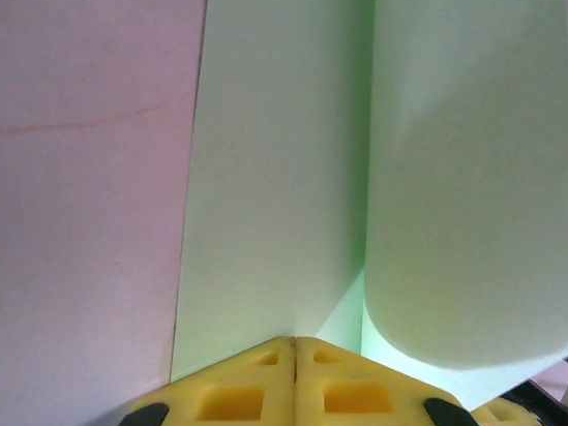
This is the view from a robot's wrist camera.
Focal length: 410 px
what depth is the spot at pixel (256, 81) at I'd say 65 millimetres.
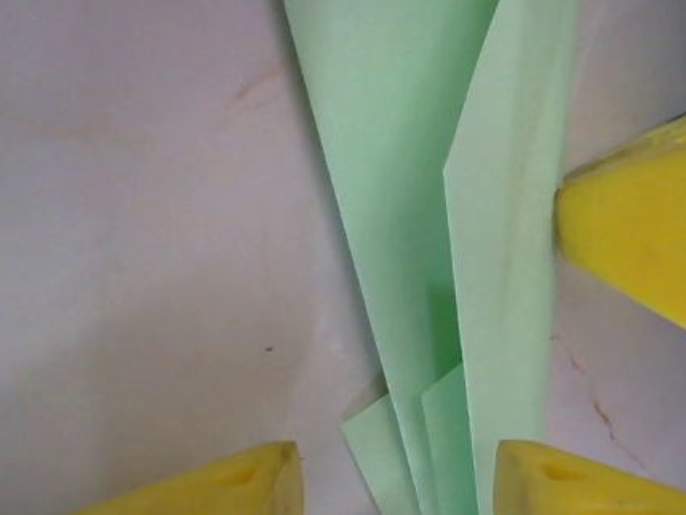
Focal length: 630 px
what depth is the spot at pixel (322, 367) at I'd say 101 millimetres.
